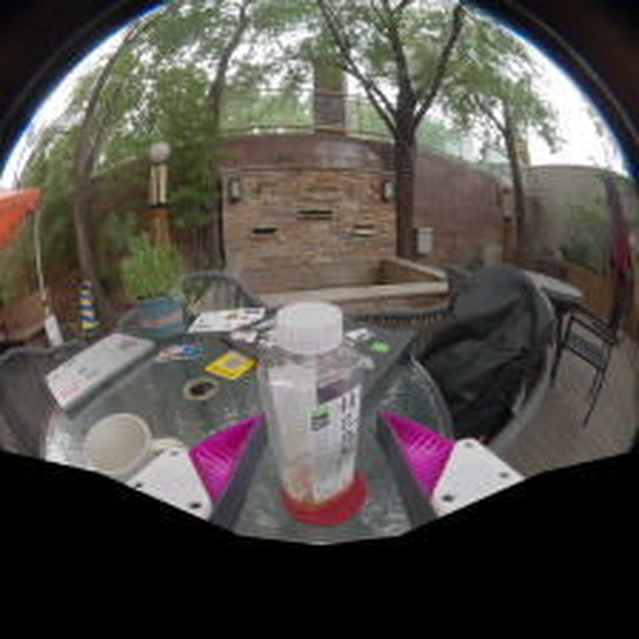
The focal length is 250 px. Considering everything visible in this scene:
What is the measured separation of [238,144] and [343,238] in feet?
6.792

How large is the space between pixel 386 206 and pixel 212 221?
2485 millimetres

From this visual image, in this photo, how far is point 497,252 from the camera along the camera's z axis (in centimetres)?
372.4

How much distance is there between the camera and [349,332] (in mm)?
533

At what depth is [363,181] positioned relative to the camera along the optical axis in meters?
3.194

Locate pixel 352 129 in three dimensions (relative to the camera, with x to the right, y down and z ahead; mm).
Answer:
(469, -2828, 2920)

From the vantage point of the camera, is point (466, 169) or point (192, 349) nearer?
point (192, 349)

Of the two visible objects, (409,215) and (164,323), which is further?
(409,215)

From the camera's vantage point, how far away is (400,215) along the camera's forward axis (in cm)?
342.2

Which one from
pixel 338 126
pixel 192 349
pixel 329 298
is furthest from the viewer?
pixel 338 126

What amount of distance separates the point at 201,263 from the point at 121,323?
2.559m

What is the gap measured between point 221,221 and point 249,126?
4.801ft

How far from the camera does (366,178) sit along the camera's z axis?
318.7 cm

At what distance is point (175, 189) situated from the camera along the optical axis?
6.862 ft

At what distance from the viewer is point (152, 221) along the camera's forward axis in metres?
1.922

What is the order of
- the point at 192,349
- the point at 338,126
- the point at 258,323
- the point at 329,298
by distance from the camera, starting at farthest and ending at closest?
the point at 338,126 > the point at 329,298 > the point at 258,323 > the point at 192,349

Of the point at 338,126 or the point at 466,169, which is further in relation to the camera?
the point at 466,169

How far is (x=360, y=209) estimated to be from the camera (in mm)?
3332

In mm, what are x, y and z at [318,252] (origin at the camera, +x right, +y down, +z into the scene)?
(-42, -918, 3407)

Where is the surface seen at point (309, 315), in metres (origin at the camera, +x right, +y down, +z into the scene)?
(-0.006, -0.002, 0.140)

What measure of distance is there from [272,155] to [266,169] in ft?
0.818

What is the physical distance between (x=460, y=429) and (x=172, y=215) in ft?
9.803

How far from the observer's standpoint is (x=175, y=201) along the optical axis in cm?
211.6
